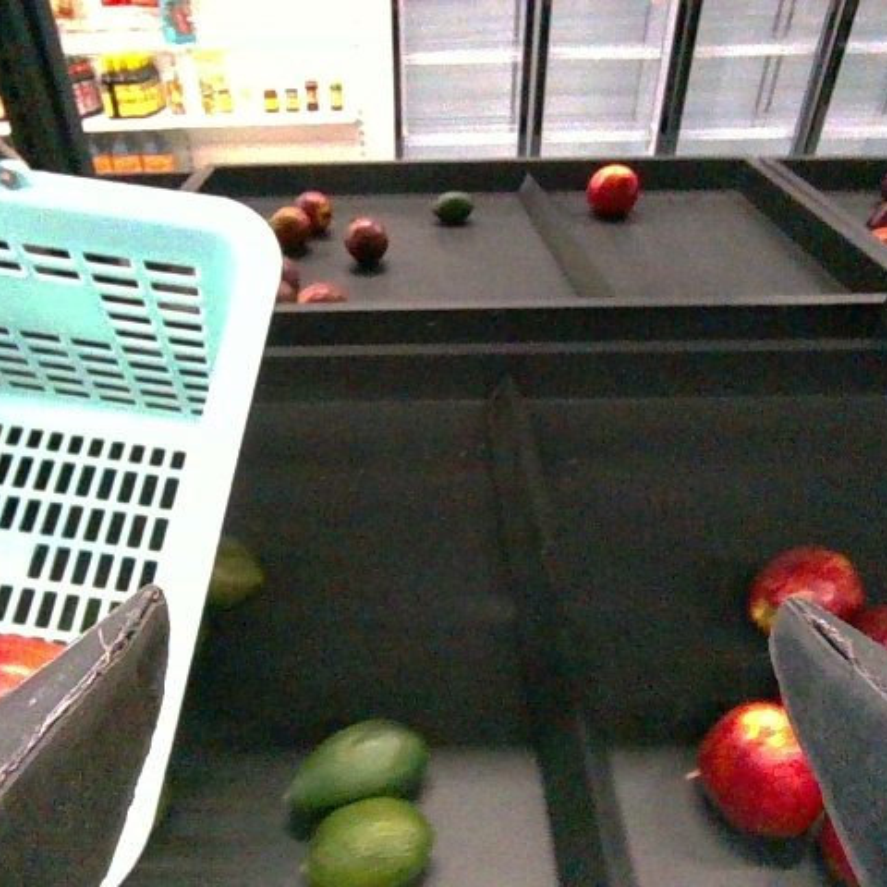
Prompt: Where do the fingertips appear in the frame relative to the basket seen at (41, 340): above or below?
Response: below

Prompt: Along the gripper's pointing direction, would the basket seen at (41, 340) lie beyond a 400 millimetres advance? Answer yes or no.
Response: no

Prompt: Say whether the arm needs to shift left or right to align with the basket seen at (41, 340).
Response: left

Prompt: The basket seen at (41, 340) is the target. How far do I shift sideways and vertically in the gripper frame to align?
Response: left: 226 millimetres, down: 89 millimetres

